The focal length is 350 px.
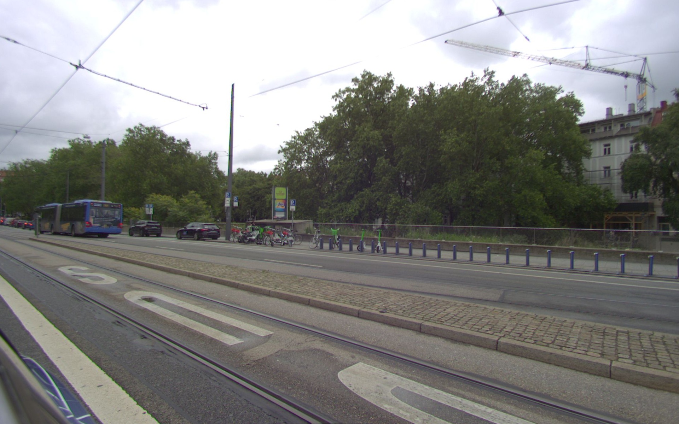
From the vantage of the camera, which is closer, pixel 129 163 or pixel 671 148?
pixel 671 148

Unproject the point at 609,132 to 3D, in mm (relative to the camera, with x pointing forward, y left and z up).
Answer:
(53670, -41847, 11601)

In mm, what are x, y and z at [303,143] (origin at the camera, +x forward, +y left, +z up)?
(59612, 5129, 11039)

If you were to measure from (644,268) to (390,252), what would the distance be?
1004cm

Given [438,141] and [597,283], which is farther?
[438,141]

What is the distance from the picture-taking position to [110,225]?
2712 cm

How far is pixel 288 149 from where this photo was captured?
58058 millimetres

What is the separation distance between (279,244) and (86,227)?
15899 mm

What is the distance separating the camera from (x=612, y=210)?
45.7 m

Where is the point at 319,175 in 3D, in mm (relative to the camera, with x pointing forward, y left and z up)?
(65343, 2779, 6350)

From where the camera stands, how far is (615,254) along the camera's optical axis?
14863 mm

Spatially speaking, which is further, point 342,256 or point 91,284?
point 342,256

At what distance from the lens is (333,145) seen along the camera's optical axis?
5159 centimetres

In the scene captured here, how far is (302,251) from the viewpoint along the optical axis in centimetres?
1932

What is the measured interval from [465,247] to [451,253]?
1319 millimetres

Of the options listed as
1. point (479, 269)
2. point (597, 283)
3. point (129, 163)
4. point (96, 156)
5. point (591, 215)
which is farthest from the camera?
point (96, 156)

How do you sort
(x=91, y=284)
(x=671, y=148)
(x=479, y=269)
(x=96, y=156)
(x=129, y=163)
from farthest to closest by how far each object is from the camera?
(x=96, y=156) → (x=129, y=163) → (x=671, y=148) → (x=479, y=269) → (x=91, y=284)

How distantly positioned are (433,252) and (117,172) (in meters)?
65.1

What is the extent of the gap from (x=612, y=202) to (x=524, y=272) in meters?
45.1

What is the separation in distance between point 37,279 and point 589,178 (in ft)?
221

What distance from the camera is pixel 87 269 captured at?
993 centimetres

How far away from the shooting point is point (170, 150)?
6720 cm

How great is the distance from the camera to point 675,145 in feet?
116
